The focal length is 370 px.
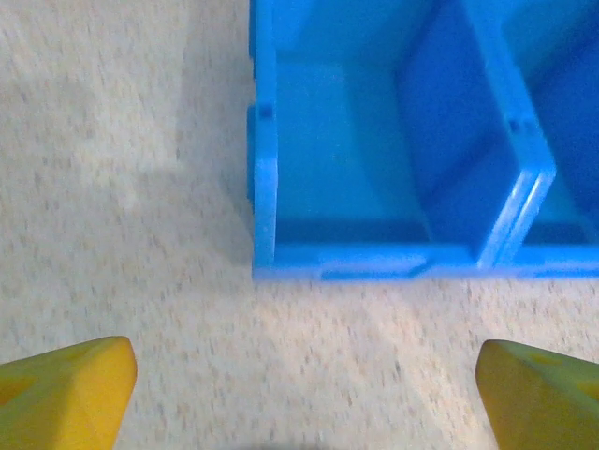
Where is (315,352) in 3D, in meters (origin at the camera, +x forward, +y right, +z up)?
(0.249, 0.011, -0.088)

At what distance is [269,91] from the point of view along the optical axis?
191 mm

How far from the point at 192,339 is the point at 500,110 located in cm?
23.9

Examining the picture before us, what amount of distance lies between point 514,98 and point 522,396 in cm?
19.6

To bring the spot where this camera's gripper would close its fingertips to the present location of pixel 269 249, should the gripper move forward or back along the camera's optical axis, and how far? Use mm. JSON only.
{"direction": "forward", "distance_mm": 113}

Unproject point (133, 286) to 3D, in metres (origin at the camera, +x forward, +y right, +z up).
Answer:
(0.250, -0.114, -0.043)

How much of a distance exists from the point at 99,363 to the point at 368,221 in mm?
237

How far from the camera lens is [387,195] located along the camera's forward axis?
0.305m

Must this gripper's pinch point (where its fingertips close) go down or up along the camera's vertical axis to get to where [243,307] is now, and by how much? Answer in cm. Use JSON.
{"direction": "down", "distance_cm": 2.4}

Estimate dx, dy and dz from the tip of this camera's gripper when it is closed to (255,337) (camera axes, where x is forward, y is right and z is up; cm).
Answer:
(15.5, -3.1, -4.3)

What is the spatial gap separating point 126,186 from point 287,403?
7.75 inches

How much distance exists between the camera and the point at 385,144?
1.068 ft

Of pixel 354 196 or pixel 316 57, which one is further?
pixel 316 57

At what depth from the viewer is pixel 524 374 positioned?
74 mm

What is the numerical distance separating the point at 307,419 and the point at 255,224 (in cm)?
13.3

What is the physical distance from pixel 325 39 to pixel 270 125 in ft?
0.643

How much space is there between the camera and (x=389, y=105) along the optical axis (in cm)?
34.4

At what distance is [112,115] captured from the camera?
0.994ft

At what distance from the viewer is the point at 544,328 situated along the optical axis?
0.280 meters

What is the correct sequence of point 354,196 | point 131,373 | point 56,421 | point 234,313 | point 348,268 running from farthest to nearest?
point 354,196 → point 234,313 → point 348,268 → point 131,373 → point 56,421

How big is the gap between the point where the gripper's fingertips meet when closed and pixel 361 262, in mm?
138

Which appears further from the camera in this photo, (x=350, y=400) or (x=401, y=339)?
(x=401, y=339)

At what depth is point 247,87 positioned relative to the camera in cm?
33.5

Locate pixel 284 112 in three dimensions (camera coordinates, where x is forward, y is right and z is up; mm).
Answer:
(324, -13, 99)

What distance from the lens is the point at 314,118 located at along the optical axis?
1.070 feet

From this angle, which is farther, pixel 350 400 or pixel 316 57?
pixel 316 57

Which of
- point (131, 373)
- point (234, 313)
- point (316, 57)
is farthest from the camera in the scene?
point (316, 57)
